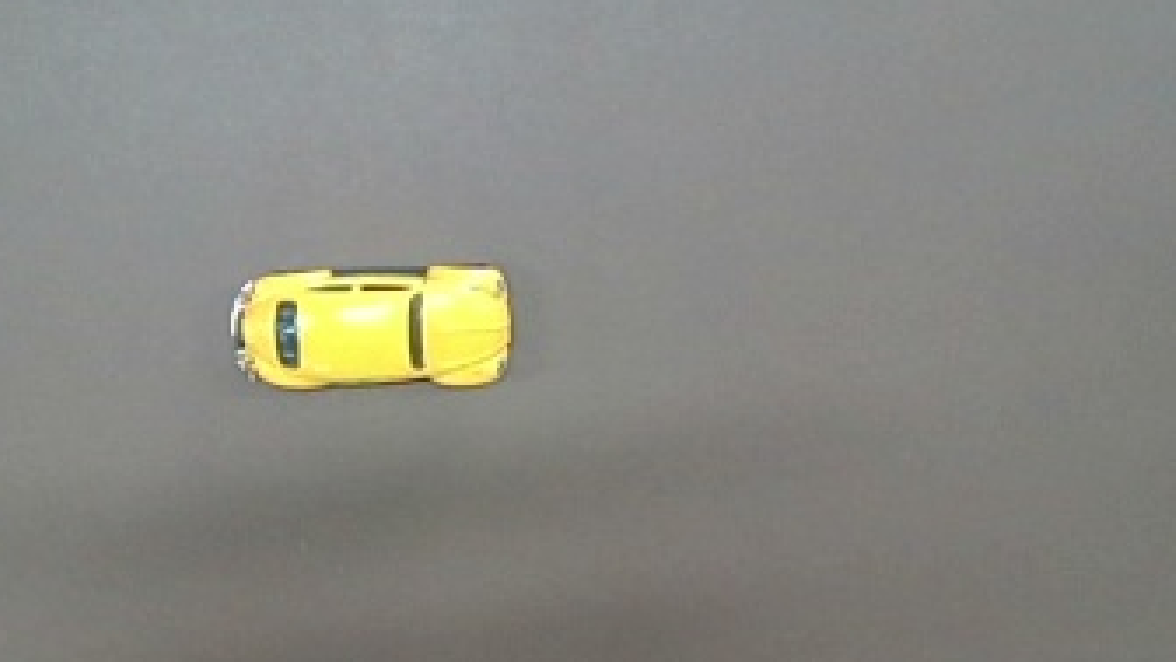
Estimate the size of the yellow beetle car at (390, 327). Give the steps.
True span ≈ 11.0 cm
Edges: (232, 327), (512, 327)
Apparent span = 512 - 232 = 280 px
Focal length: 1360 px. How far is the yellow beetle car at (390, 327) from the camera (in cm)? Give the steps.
Depth = focal length · true span / apparent span = 1360 · 11.0 / 280 = 53.4 cm
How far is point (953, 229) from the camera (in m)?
0.559
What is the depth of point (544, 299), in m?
0.558
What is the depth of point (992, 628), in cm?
59.0
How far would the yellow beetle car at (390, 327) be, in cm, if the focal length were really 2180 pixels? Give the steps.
Depth = focal length · true span / apparent span = 2180 · 11.0 / 280 = 85.6 cm
